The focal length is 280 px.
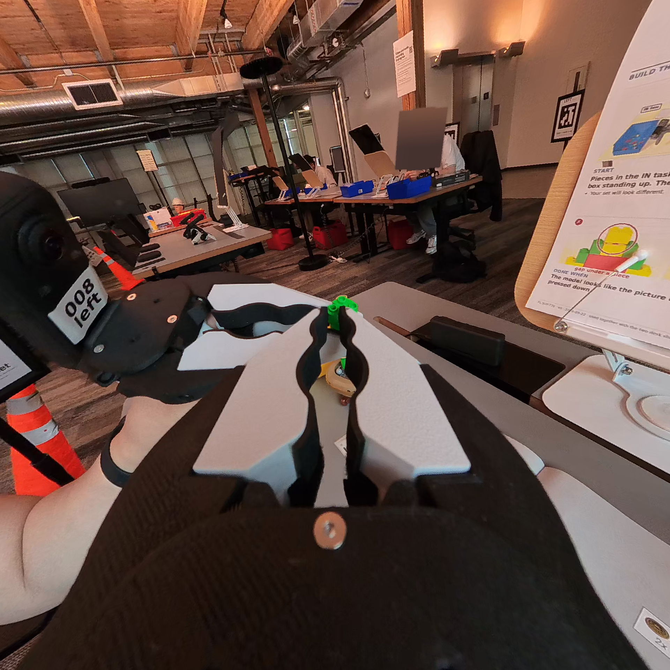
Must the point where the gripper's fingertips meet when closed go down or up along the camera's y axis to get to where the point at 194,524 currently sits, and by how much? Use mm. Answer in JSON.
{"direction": "down", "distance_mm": 50}

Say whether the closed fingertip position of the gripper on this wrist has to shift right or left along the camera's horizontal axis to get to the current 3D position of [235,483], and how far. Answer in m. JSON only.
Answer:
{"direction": "left", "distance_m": 0.020}

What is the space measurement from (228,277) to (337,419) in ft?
1.056

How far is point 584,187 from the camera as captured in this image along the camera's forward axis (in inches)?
11.83

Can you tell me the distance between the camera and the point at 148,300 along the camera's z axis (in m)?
0.181

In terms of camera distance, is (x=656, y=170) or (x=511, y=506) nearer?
(x=511, y=506)

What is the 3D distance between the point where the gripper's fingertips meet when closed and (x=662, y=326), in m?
0.318

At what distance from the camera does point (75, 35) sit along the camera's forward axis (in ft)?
13.749

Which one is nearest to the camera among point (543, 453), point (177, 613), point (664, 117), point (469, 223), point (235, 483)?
point (177, 613)

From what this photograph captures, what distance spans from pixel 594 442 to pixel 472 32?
294.72 inches

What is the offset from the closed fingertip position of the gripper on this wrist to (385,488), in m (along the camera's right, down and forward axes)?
(0.015, 0.052, -0.081)

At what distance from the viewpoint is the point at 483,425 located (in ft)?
0.244

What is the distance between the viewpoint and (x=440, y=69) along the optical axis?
4955 millimetres

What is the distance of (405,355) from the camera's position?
10.0 cm

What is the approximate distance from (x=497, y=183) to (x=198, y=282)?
10.158 ft

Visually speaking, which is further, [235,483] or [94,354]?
[94,354]

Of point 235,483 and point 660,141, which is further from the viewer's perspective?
point 660,141

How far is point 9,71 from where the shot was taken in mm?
3861

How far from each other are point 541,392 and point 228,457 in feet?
1.582

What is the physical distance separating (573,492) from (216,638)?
386mm

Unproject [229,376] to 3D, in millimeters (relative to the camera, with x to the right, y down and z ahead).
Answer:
(-34, 14, 91)

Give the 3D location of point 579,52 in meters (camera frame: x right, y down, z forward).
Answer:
(4.253, -4.909, 4.891)

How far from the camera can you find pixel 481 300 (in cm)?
204.0

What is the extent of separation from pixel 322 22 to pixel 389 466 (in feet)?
18.615

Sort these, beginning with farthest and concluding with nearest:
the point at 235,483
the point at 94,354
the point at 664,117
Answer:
1. the point at 664,117
2. the point at 94,354
3. the point at 235,483

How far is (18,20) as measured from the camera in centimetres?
369.8

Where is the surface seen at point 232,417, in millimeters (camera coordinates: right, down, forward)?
(-28, 23, 76)
